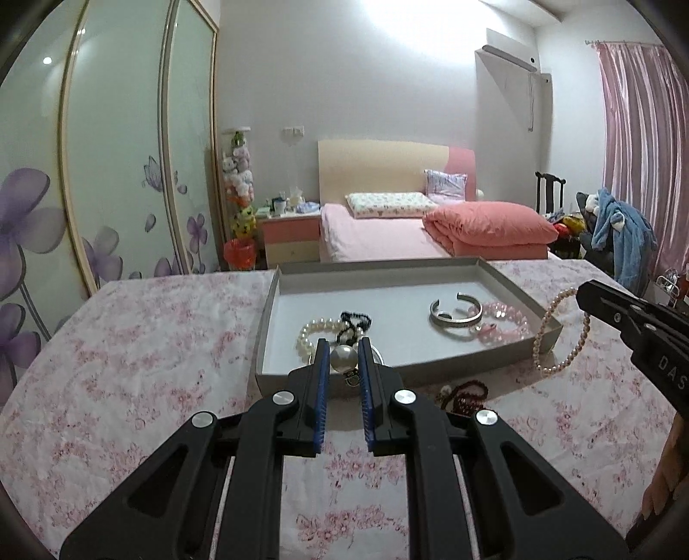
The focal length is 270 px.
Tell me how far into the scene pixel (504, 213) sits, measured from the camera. 120.7 centimeters
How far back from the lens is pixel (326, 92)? 181.5 centimeters
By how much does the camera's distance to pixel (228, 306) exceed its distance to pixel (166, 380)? 12.7 centimeters
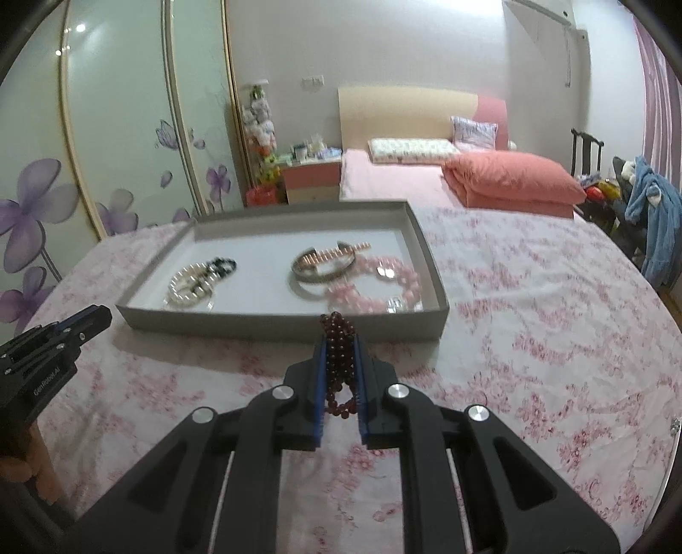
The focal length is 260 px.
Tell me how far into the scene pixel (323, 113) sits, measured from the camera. 185.1 centimeters
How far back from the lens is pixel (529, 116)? 161.4 centimeters
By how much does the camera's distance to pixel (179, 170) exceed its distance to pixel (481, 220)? 89.8 centimeters
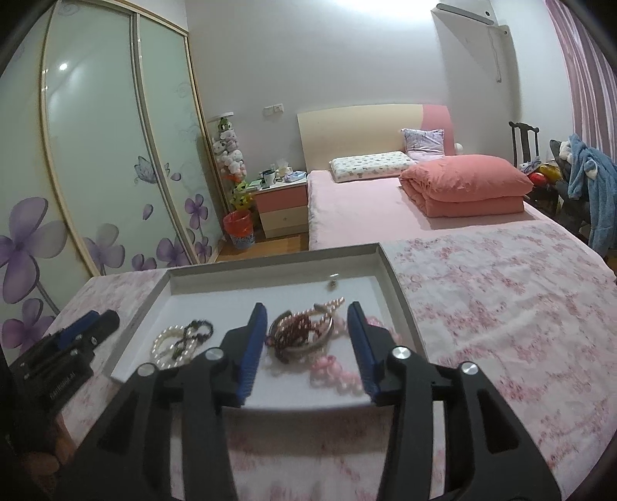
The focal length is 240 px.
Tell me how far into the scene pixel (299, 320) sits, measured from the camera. 22.8 centimeters
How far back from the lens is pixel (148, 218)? 118.9 centimeters
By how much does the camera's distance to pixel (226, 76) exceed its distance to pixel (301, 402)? 148.9 centimeters
